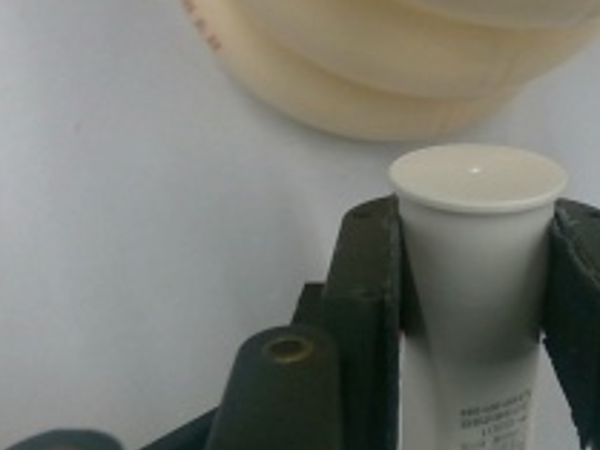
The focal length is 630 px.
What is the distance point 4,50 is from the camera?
6.19 inches

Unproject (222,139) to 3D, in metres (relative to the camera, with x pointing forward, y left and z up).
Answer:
(0.161, 0.018, 0.021)

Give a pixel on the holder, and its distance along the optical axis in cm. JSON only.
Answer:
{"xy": [440, 1], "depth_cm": 8.4}

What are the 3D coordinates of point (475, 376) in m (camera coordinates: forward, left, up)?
(0.087, -0.025, -0.022)

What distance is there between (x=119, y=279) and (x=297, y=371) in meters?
0.097

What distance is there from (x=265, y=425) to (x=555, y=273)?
1.89 inches

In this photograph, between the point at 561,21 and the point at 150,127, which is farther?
the point at 150,127

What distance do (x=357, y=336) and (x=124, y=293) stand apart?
93 millimetres

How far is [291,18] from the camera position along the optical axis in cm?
10.8

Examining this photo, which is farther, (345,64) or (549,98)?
(549,98)

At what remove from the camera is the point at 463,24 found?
99 millimetres

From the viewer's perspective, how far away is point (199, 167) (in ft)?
0.522

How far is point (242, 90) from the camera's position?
0.163 m

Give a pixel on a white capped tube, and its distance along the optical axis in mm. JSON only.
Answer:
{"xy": [475, 288], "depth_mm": 83}

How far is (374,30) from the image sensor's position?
102 mm

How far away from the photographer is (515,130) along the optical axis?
173 mm

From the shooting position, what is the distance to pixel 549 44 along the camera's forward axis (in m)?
0.108

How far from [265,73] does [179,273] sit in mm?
52

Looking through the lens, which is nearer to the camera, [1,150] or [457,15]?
[457,15]
